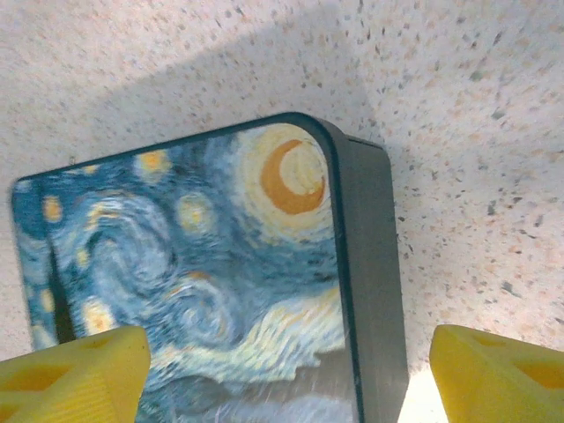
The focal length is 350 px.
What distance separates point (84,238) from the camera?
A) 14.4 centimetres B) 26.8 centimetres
A
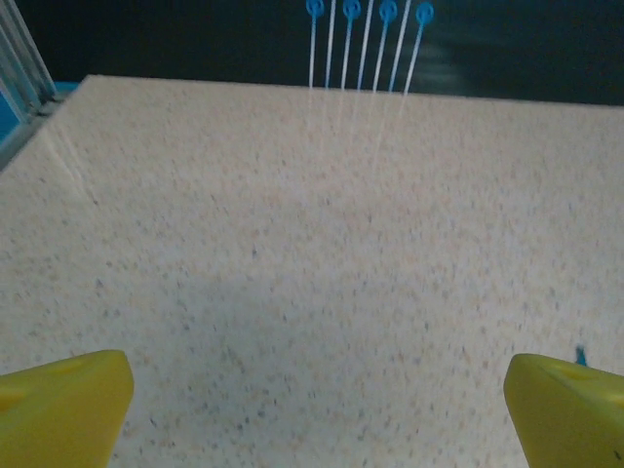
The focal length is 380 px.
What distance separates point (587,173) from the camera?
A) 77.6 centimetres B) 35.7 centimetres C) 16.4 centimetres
B
